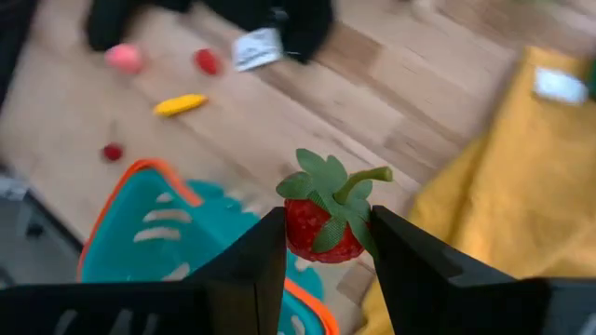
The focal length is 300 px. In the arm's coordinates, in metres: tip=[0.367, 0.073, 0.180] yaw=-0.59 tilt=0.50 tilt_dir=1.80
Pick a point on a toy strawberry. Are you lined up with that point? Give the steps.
Toy strawberry: pixel (326, 223)
Where the gripper would land: (332, 219)
Error right in the image: about 0.002 m
Error up in the image: about 0.002 m
Image right, in the arm's axes = (cos(yaw), sin(yaw)) = (cos(-0.59), sin(-0.59)) = (0.831, -0.556)
Image up, in the arm's axes = (-sin(yaw), cos(yaw)) = (0.556, 0.831)
Move = error right * image right + error up * image up = 0.002 * (0.831, -0.556) + 0.002 * (0.556, 0.831) = (0.003, 0.001) m
New position = tip + move = (0.367, 0.073) + (0.003, 0.001) = (0.370, 0.074) m
Distance to move = sqrt(0.003^2 + 0.001^2) = 0.003 m
Lined up (within 0.02 m)? 0.003 < 0.02, so yes
